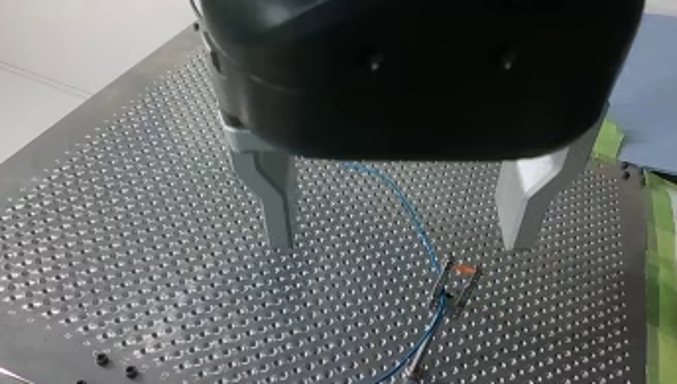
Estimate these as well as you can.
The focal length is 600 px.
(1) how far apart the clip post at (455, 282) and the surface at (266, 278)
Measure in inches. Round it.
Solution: Roughly 9in.
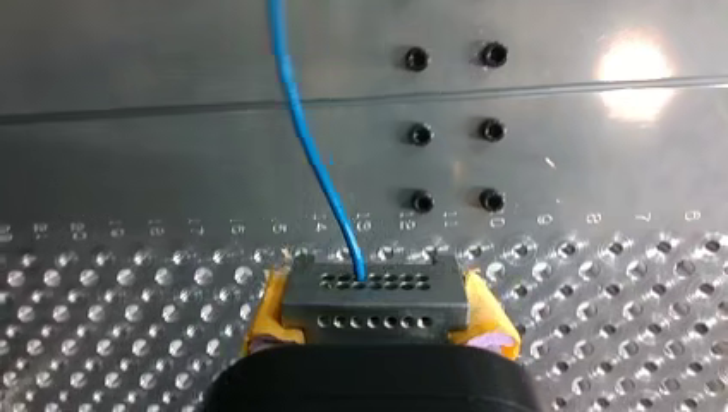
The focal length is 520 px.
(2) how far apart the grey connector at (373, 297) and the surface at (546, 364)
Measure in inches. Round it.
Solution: Roughly 6in.
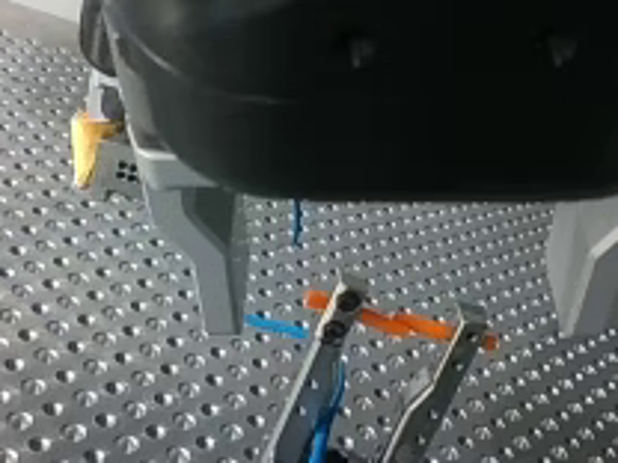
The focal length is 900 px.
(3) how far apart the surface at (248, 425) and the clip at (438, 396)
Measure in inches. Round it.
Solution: Roughly 8in.
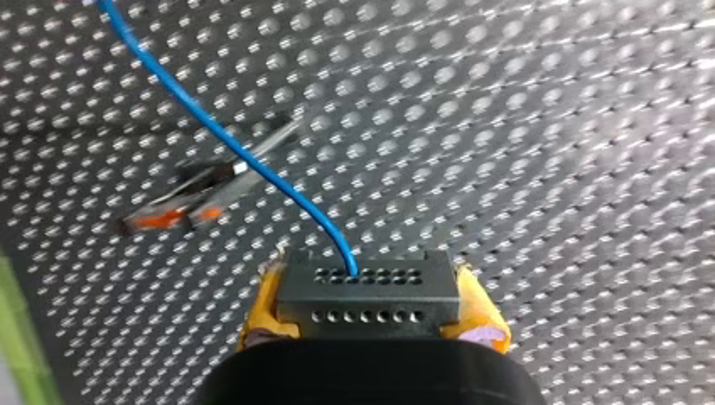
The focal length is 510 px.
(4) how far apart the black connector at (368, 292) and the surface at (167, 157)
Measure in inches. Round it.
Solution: Roughly 10in.
